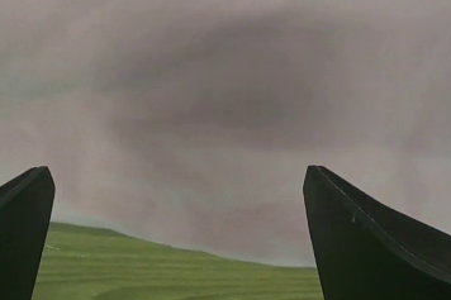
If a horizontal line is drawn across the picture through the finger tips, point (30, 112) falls above it.
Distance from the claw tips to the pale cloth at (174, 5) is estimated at 59mm.
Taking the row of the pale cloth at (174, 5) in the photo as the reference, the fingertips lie below it.
